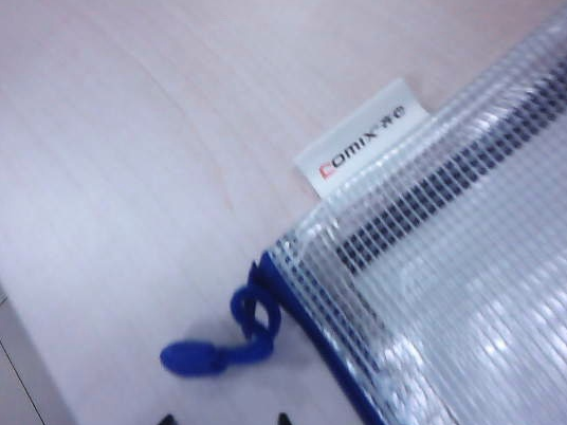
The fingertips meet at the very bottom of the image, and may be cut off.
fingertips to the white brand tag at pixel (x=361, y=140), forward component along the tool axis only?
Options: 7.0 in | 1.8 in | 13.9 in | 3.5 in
3.5 in
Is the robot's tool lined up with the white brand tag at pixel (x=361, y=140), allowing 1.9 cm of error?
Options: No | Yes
No
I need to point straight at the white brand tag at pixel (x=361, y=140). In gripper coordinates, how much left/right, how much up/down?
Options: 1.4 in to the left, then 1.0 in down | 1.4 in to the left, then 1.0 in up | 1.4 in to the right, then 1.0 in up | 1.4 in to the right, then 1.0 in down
1.4 in to the right, then 1.0 in up
